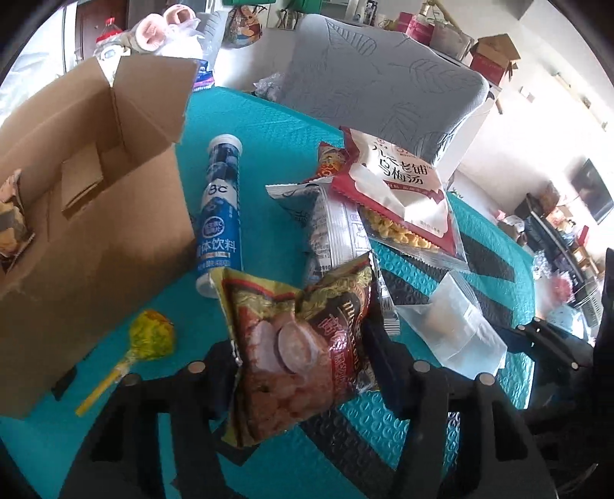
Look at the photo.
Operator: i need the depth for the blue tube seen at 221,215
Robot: around 135 mm
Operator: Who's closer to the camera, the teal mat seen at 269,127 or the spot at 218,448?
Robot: the spot at 218,448
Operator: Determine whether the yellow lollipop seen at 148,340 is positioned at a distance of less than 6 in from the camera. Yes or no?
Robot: yes
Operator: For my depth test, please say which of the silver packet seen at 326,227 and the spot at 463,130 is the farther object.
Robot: the spot at 463,130
